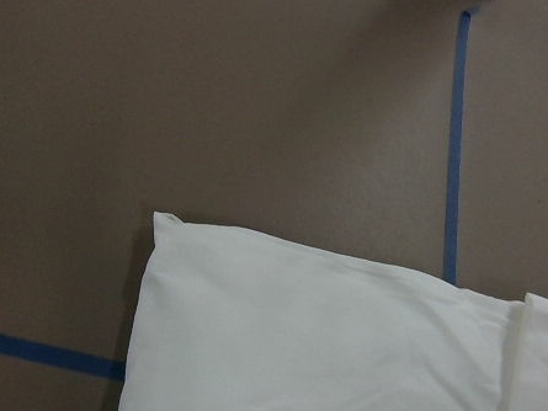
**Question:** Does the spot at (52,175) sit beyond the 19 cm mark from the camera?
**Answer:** yes

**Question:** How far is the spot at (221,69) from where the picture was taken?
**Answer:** 41.5 cm

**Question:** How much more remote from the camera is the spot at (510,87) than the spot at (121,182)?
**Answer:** 11.3 cm

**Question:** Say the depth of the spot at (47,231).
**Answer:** 34.4 cm

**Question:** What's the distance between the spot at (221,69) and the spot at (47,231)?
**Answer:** 16.6 cm

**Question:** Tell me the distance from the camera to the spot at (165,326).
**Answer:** 33.6 cm

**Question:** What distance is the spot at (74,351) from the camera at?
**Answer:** 32.4 cm

